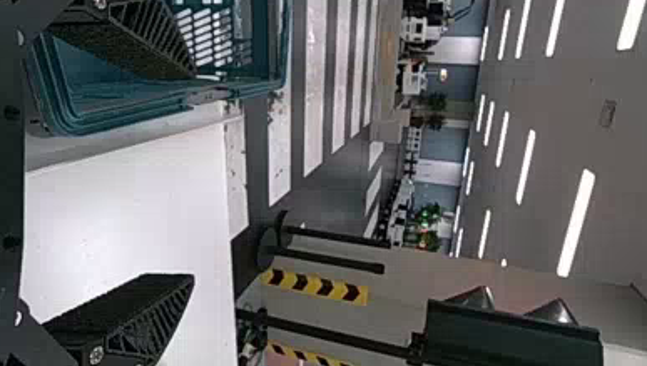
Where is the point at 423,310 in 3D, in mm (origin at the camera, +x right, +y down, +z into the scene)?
(667, 845, 2406)

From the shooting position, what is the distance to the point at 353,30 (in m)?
4.44

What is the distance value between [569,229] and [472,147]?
927.9cm

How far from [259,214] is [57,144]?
7.355 ft

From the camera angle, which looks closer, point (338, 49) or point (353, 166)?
point (338, 49)

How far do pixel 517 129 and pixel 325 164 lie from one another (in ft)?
15.43

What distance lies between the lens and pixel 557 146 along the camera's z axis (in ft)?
15.10

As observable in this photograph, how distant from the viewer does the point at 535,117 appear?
5687mm

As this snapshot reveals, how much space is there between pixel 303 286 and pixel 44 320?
7.709 feet

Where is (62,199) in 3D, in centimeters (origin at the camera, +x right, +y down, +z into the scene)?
(-25.6, 1.6, 35.6)

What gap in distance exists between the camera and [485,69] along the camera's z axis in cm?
1173.0

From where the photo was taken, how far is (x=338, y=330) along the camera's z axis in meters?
2.62

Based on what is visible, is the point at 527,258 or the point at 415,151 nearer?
the point at 527,258

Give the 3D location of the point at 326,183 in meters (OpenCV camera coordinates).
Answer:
(0.040, -0.001, 4.155)

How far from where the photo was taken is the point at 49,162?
309 mm

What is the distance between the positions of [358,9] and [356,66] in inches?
27.48

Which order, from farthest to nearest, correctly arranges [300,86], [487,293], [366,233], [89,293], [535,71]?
[366,233] > [535,71] > [300,86] > [487,293] > [89,293]

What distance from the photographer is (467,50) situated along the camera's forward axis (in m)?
12.76

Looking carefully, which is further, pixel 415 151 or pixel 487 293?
pixel 415 151

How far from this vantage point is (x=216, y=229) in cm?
62.8

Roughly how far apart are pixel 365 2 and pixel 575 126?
9.947 feet

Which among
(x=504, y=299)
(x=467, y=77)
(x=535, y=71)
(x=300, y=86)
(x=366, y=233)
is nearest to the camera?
(x=504, y=299)

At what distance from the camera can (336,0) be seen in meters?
3.63
